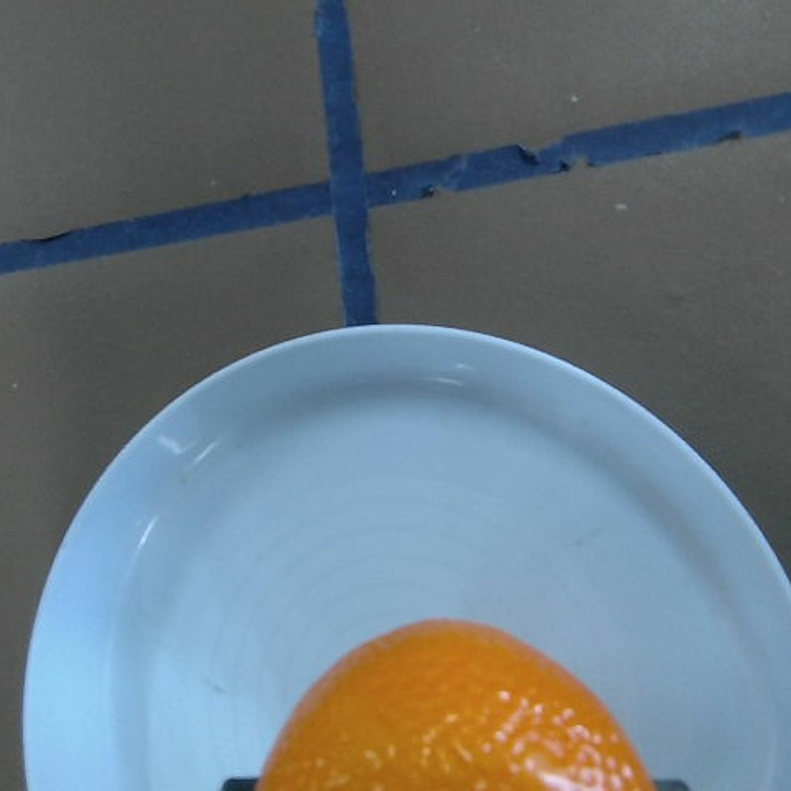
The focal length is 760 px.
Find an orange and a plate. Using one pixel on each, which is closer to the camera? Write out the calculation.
Orange: at (439, 704), depth ≈ 13.5 cm
Plate: at (361, 482), depth ≈ 19.8 cm
Depths: 13.5 < 19.8
Closer to the camera: orange
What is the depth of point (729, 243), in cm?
18.6
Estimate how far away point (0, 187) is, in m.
0.241
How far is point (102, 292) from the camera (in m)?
0.228
